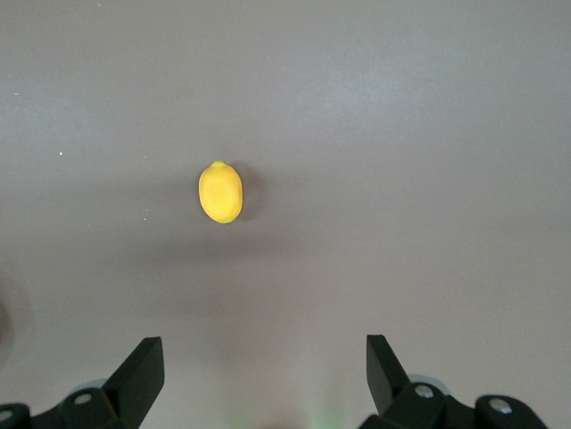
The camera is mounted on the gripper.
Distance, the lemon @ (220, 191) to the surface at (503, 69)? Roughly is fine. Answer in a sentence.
The surface at (503, 69) lies at a distance from the lemon @ (220, 191) of about 17 inches.

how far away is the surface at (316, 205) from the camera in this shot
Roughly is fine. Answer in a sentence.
Along the camera's viewing axis, the surface at (316, 205) is 21 inches out.

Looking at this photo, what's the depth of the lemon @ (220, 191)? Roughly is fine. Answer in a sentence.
The distance from the camera to the lemon @ (220, 191) is 19 inches.

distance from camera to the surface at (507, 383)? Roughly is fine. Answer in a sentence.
The depth of the surface at (507, 383) is 24 inches.

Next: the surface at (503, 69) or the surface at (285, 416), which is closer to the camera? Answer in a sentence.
When the surface at (503, 69) and the surface at (285, 416) are compared by distance to the camera, the closer is the surface at (503, 69).

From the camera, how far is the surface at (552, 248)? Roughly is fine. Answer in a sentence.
The surface at (552, 248) has a depth from the camera of 21 inches.

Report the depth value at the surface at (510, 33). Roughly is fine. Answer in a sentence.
The distance from the camera to the surface at (510, 33) is 18 inches.

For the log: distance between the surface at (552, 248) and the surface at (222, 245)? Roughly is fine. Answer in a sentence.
The 3D distance between the surface at (552, 248) and the surface at (222, 245) comes to 21 inches.

